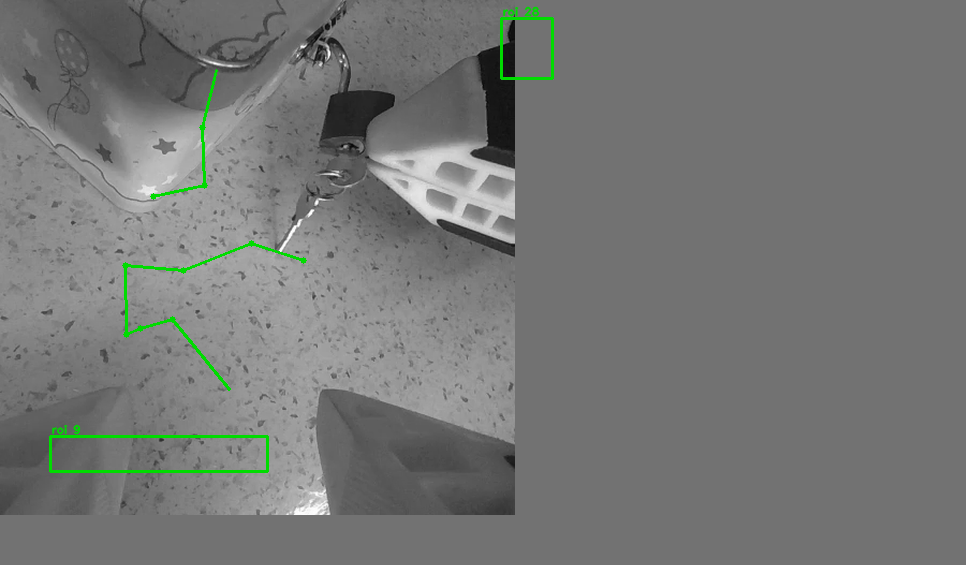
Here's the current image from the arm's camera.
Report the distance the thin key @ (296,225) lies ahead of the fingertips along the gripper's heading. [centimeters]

9.0 centimetres

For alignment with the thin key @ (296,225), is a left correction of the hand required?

nope

